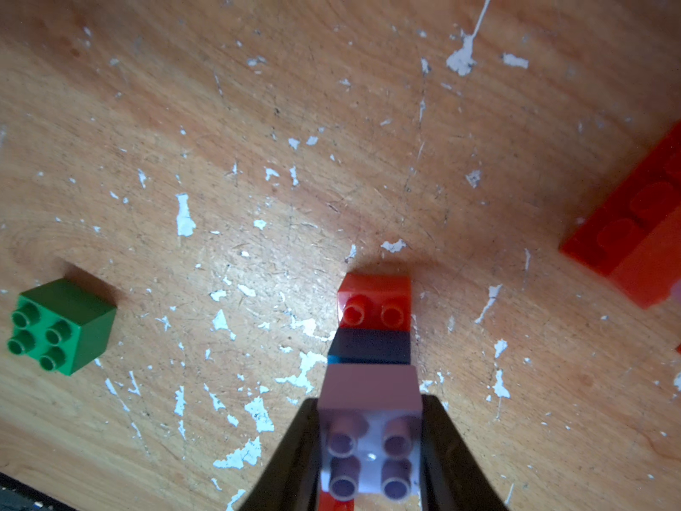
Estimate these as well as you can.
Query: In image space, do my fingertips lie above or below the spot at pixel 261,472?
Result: above
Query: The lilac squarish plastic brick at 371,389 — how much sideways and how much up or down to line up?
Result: 0.0in left and 0.4in up
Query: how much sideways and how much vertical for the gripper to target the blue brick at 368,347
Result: 0.1in left and 0.3in up
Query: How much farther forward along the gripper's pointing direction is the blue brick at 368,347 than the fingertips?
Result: roughly 0.8in
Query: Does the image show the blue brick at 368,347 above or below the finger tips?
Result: above
